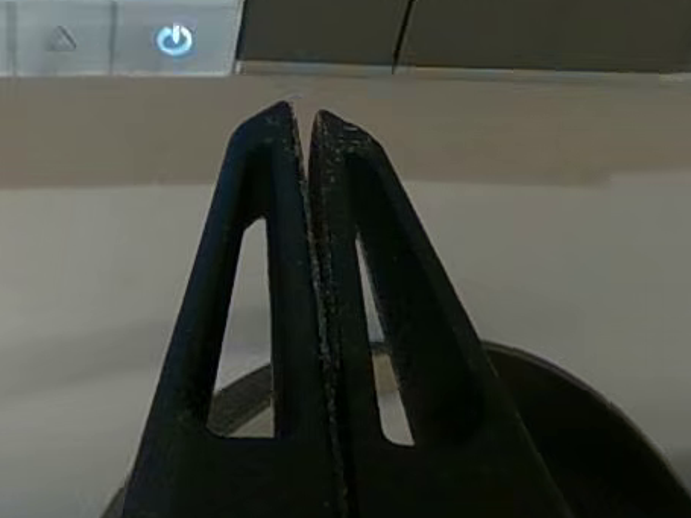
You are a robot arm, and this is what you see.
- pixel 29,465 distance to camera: 286 mm
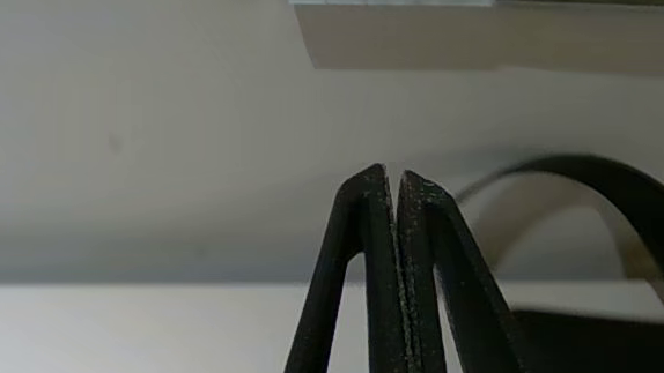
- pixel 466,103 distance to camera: 379 mm
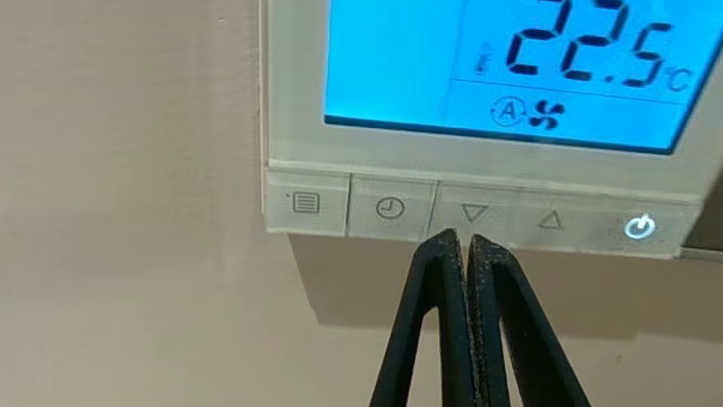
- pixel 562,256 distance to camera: 162 mm
